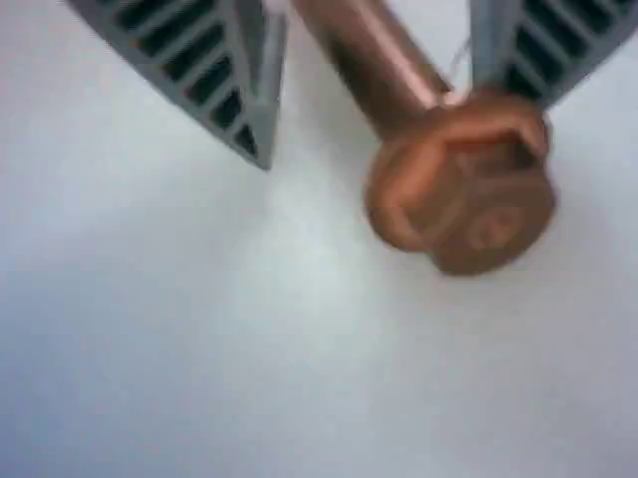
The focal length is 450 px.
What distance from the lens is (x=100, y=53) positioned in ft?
0.362

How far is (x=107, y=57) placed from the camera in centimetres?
11.1

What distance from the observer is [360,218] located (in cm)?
12.8

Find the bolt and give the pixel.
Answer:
(459, 194)
